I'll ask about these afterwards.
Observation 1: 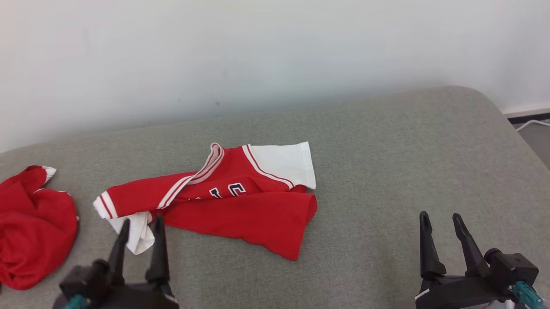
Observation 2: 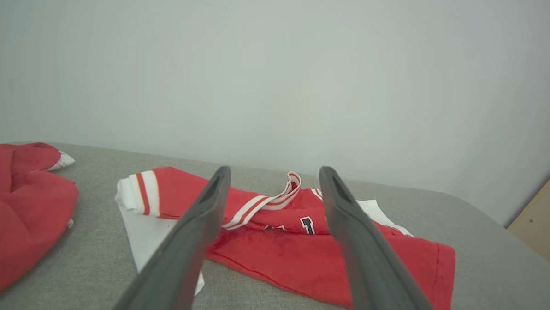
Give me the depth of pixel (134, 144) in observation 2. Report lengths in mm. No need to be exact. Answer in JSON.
{"estimate_mm": 532}
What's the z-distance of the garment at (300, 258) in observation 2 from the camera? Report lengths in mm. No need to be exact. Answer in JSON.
{"estimate_mm": 236}
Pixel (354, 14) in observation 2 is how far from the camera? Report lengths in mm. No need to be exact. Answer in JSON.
{"estimate_mm": 504}
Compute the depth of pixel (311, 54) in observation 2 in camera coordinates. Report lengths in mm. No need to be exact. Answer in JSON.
{"estimate_mm": 523}
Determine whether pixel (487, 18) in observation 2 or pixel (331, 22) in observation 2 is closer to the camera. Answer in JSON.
{"estimate": "pixel (331, 22) in observation 2"}
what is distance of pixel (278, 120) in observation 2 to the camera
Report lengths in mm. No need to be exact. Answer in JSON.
{"estimate_mm": 580}
